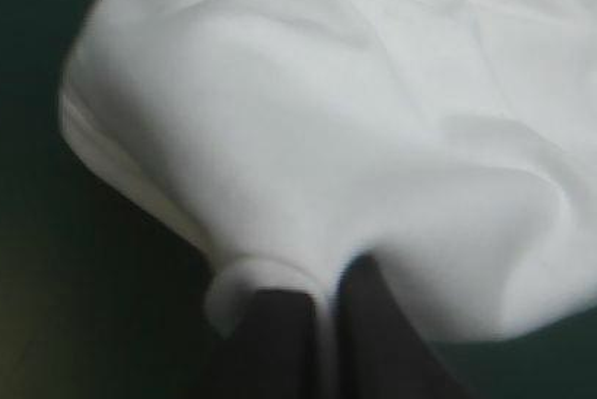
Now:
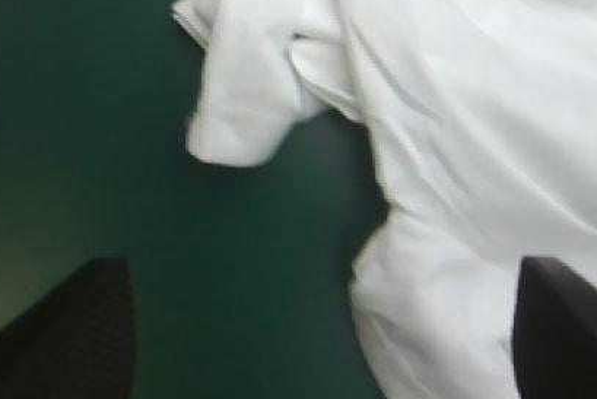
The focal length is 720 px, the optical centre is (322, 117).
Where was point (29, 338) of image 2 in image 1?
on the gripper
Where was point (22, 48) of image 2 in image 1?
out of view
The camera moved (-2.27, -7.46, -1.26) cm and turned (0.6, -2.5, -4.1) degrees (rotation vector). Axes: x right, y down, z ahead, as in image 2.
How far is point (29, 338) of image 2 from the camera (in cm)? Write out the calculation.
Match in image 1: it moves with the camera, so can't triangulate
Depth by eye ≈ 8.9 cm
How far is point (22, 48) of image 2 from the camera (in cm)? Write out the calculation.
Match in image 1: out of view, so can't triangulate
Depth by eye ≈ 30.2 cm
